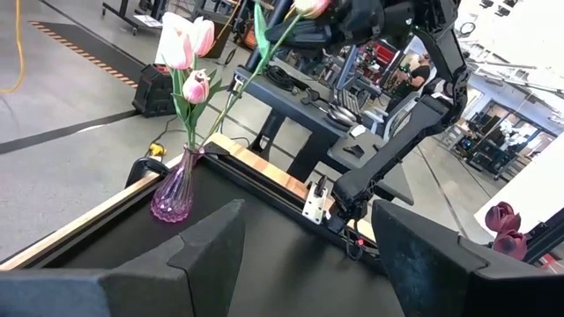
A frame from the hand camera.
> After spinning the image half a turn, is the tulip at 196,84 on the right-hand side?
Yes.
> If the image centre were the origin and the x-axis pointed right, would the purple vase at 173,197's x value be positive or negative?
Negative.
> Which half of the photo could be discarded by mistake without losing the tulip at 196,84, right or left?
Right.
